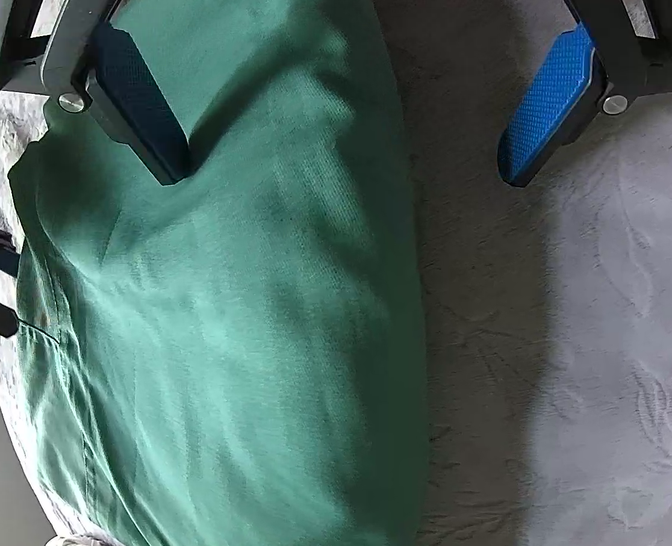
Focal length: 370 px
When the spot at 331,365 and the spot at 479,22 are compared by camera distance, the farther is the spot at 479,22.
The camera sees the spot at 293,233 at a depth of 0.10 metres.
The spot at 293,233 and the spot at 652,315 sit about 0.15 metres from each other.
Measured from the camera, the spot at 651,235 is 0.11 metres away.
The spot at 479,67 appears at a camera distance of 0.13 metres.
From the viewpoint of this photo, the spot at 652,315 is 0.11 metres away.
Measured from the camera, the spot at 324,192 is 0.10 metres away.
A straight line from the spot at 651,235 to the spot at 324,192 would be 0.13 metres long.
